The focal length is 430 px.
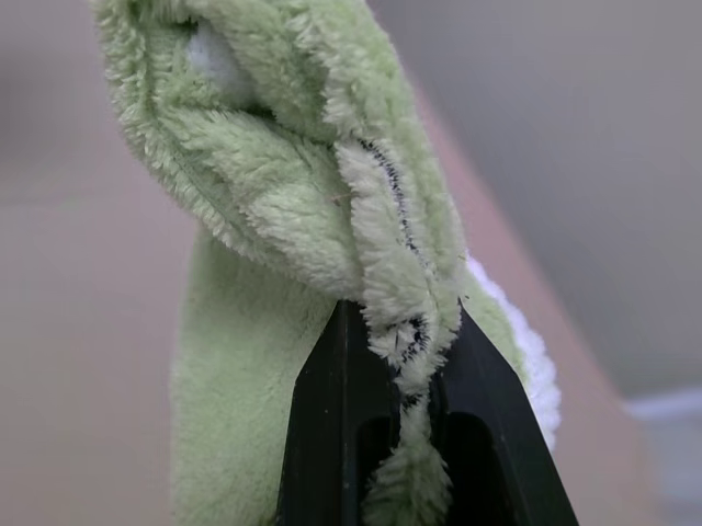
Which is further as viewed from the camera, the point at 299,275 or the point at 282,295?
the point at 282,295

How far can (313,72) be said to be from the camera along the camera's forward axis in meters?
0.06

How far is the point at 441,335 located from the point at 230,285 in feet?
0.20

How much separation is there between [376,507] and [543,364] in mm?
77

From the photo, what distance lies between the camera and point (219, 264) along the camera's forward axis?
0.11 m

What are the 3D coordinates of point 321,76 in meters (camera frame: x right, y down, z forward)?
(-0.003, -0.026, 0.060)

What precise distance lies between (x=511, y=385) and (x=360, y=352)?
0.90 inches

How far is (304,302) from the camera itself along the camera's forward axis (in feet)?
0.31

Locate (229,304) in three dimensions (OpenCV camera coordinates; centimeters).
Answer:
(-2.9, 1.0, 10.8)

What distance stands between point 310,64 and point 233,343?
0.225 feet

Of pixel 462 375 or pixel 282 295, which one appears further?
pixel 282 295

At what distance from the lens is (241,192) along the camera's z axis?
0.07 metres

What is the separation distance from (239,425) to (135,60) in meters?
0.07

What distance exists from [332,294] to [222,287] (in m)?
0.05

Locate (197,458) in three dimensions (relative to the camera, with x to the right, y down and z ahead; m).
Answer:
(-0.032, 0.043, 0.094)

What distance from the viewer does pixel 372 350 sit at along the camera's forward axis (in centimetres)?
6.3

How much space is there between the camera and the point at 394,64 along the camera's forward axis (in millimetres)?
62

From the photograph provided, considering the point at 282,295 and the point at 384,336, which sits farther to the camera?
the point at 282,295

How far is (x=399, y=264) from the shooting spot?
2.42 inches

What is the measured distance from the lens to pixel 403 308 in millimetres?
62

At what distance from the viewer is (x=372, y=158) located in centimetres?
6.1
